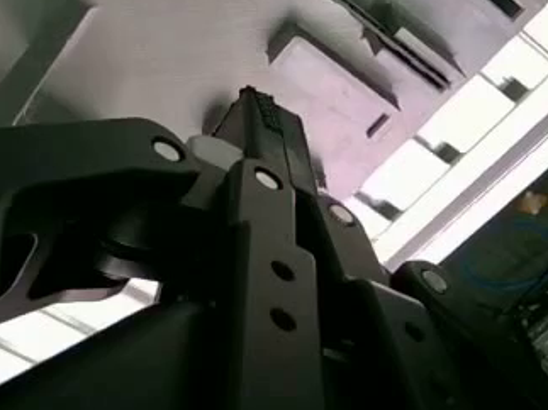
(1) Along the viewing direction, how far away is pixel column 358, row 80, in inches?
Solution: Around 11 inches
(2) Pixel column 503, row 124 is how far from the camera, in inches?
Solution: Around 12 inches
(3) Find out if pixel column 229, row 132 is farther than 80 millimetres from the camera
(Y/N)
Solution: Y
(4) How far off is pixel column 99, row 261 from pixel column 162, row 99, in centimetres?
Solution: Around 18 centimetres
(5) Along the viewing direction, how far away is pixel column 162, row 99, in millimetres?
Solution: Around 285 millimetres
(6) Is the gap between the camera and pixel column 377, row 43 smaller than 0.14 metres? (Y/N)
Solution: N
